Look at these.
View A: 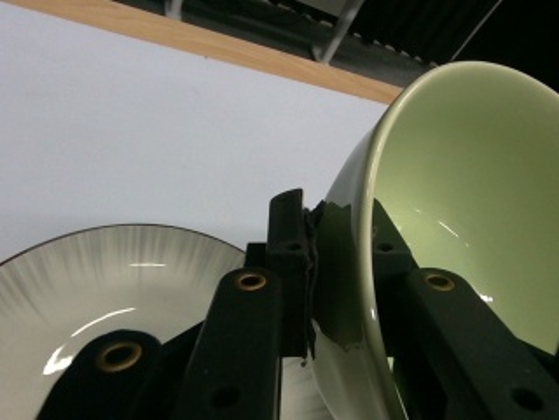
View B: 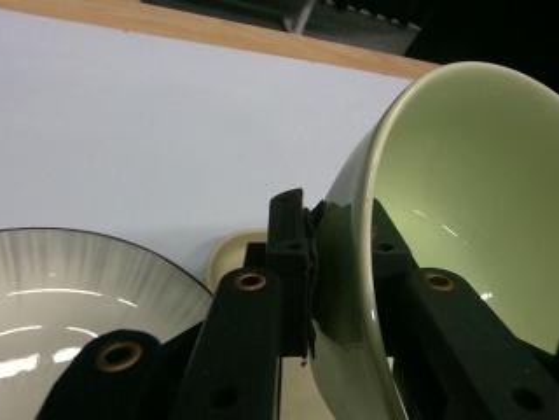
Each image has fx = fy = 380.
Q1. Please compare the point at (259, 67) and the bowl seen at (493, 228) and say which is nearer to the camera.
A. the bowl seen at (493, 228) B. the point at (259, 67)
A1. A. the bowl seen at (493, 228)

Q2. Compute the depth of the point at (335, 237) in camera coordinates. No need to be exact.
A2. 3 inches

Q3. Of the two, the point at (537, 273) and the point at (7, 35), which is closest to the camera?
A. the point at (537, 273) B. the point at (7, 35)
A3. A. the point at (537, 273)

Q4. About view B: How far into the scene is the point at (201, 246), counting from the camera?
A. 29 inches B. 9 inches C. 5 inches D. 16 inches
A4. B. 9 inches

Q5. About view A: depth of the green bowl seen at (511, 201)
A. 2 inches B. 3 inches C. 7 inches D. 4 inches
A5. C. 7 inches

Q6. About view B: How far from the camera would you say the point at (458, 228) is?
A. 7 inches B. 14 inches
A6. A. 7 inches

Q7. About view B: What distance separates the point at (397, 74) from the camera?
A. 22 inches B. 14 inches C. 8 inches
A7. A. 22 inches

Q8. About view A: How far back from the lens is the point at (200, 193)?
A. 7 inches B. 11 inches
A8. B. 11 inches

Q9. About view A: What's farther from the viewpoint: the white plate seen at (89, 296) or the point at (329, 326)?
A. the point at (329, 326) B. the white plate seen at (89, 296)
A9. B. the white plate seen at (89, 296)

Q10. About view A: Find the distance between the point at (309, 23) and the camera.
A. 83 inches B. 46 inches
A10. A. 83 inches

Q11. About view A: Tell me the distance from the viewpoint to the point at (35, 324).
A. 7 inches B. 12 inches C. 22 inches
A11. A. 7 inches

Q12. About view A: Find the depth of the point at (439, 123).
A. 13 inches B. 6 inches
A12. B. 6 inches

